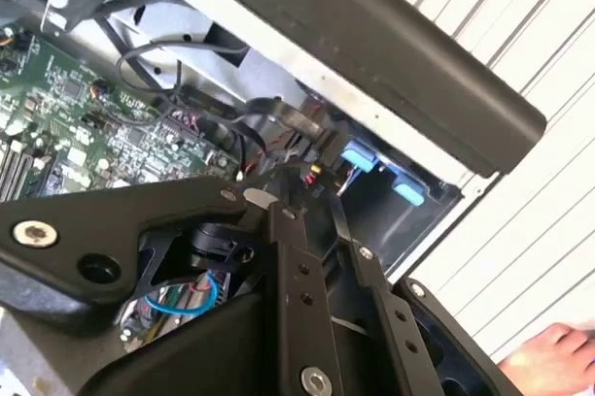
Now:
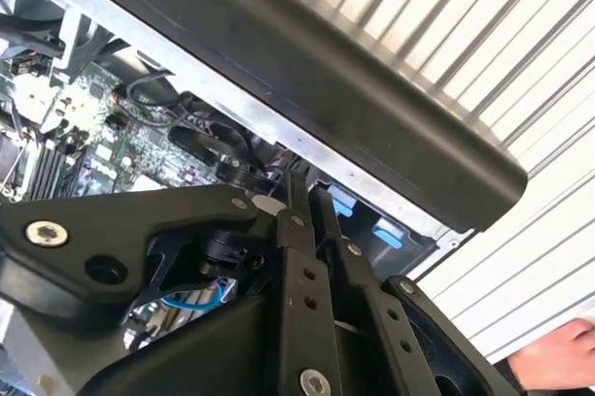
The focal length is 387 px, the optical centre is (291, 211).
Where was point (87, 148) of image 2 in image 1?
[57, 153]
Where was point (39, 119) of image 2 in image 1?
[2, 124]
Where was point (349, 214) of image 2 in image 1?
[369, 168]
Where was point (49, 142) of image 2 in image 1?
[15, 143]
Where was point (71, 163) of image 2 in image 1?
[40, 167]
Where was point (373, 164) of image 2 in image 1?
[399, 103]
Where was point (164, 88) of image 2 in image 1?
[148, 85]
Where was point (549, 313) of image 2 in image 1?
[538, 308]
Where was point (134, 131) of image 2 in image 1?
[112, 131]
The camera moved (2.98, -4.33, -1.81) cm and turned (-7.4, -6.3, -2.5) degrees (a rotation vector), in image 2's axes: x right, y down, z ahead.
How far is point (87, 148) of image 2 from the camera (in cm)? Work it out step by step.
Same point in image 1: (57, 153)
Lens distortion: small
Corrected for the turn = (57, 153) rotated by (7.4, 6.3, 2.5) degrees = (110, 96)
Disparity in y = 96 - 148 = -52 px
Pixels from centre = 96 - 211 = -115 px
Depth = (focal length × move down - pixels from centre × move ahead) / disparity = (387 × (-4.33) - (-115) × (-1.81)) / (-52) = (-1675.71 - 208.15) / (-52) = -1883.86 / (-52) = 36.2 cm
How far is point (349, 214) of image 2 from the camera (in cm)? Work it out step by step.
Same point in image 1: (369, 168)
Lens distortion: small
Corrected for the turn = (369, 168) rotated by (7.4, 6.3, 2.5) degrees = (420, 119)
Disparity in y = 119 - 214 = -95 px
Pixels from centre = 119 - 211 = -92 px
Depth = (focal length × move down - pixels from centre × move ahead) / disparity = (387 × (-4.33) - (-92) × (-1.81)) / (-95) = (-1675.71 - 166.52) / (-95) = -1842.23 / (-95) = 19.4 cm
